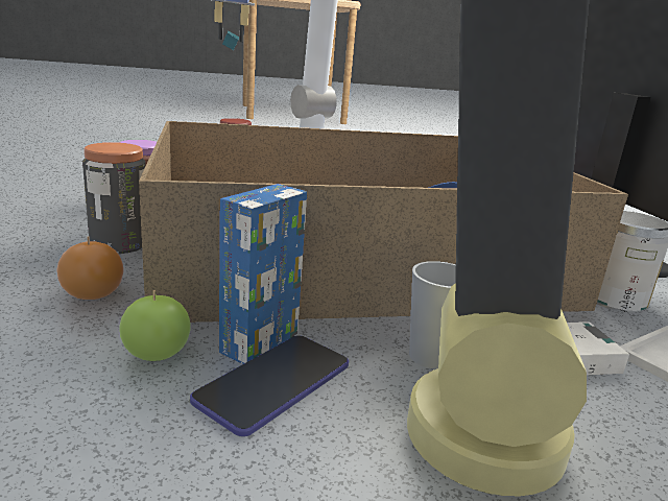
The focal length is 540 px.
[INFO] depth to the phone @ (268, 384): 527 millimeters.
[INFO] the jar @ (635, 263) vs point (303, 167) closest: The jar @ (635, 263).
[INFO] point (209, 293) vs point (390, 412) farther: Point (209, 293).
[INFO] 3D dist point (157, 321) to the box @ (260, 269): 113 millimeters.
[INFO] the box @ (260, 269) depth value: 541 millimeters.
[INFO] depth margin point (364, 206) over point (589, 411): 88 millimeters.
